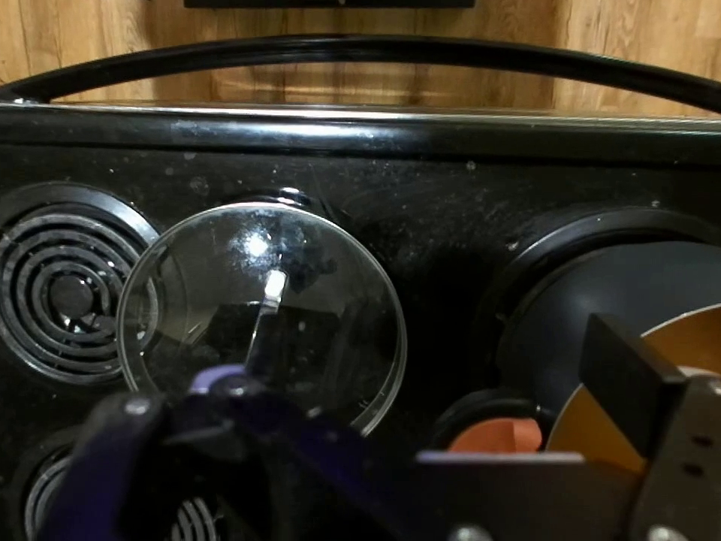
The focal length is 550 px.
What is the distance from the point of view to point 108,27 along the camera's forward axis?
1233 millimetres

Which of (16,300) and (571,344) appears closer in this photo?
(571,344)

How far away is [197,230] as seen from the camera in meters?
0.414

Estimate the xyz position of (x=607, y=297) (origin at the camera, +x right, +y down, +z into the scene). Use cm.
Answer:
(15.5, 1.7, 35.5)

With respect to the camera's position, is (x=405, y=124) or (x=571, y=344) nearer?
(x=571, y=344)

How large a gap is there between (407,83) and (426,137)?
83.8 centimetres

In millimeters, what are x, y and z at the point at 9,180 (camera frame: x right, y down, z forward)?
(-281, -72, 426)

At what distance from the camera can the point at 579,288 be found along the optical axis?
1.267 feet

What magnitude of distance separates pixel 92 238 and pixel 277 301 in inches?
6.12

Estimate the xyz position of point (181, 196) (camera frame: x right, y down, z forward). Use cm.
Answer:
(-14.2, -5.8, 42.8)

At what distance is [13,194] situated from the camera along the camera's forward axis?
1.404ft

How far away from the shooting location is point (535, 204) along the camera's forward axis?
41.8 centimetres

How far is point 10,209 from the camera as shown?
429 millimetres

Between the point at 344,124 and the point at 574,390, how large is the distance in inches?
9.31

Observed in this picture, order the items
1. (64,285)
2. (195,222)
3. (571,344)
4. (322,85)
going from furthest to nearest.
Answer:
(322,85) > (64,285) > (195,222) > (571,344)

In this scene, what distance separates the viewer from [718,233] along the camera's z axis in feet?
1.358

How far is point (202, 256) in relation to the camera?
0.429 m

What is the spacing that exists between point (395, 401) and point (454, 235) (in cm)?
15.0

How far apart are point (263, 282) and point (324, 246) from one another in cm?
6.1

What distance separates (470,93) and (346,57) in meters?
0.785

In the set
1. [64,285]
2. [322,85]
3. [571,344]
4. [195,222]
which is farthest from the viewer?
[322,85]

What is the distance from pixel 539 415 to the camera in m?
0.307

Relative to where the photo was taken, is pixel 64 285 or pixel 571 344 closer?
pixel 571 344
